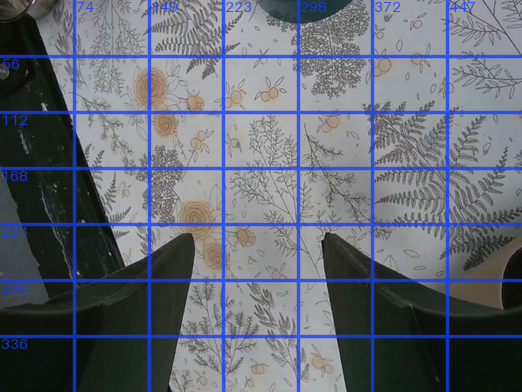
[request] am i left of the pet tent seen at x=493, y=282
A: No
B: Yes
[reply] B
